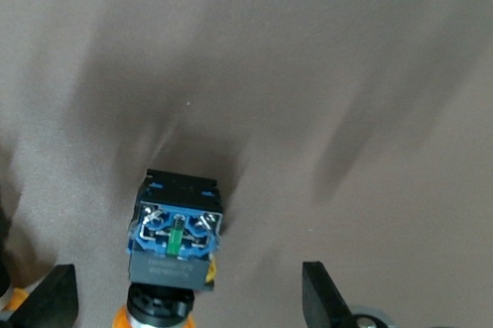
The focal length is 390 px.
> What planar move lines the claw up with the yellow button at column 175, row 263, no forward motion, in cm?
0.6 cm left; 0.6 cm up.
